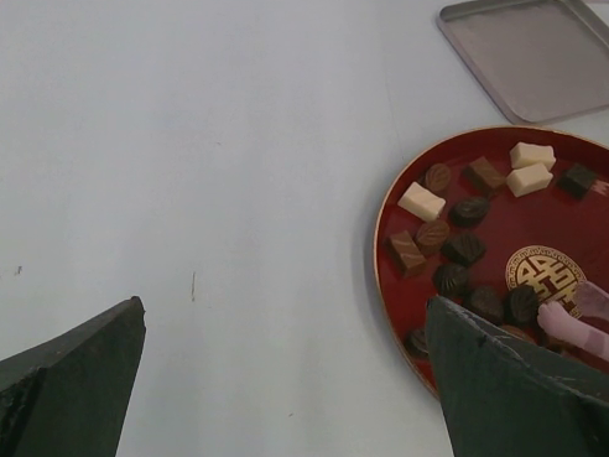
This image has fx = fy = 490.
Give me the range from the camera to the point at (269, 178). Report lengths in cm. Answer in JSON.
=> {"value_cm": 44.0}
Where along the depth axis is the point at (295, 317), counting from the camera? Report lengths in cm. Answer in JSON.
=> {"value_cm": 37.3}
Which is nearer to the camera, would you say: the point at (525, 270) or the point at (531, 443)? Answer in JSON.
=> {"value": "point at (531, 443)"}
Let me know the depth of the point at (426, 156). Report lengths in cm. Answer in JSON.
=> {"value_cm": 44.1}
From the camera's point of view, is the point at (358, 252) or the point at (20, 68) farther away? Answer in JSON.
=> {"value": "point at (20, 68)"}
